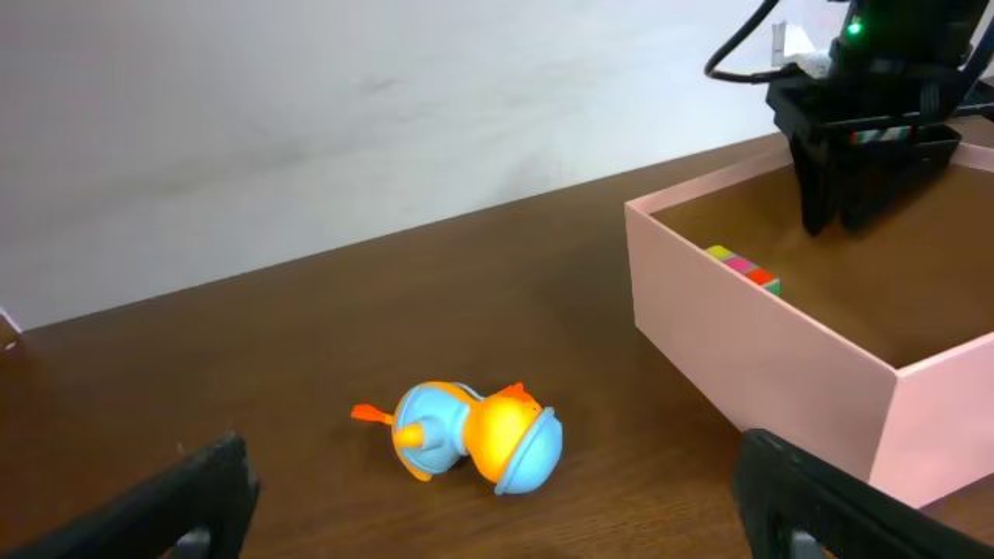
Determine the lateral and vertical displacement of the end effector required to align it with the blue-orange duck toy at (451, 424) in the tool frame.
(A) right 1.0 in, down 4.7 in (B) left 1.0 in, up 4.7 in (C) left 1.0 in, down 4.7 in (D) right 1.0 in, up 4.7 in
(C) left 1.0 in, down 4.7 in
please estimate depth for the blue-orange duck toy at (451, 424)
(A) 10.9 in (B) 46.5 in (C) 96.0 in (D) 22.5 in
(A) 10.9 in
